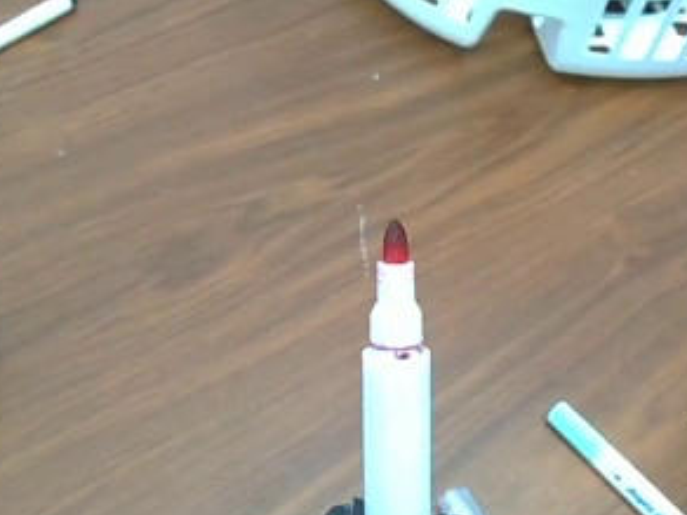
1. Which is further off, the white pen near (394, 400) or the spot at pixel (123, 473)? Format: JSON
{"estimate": "spot at pixel (123, 473)"}
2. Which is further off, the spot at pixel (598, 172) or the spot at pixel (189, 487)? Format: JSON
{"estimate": "spot at pixel (598, 172)"}
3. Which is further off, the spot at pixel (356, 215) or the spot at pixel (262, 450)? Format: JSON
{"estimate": "spot at pixel (356, 215)"}
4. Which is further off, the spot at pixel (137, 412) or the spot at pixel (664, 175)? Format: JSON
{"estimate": "spot at pixel (664, 175)"}
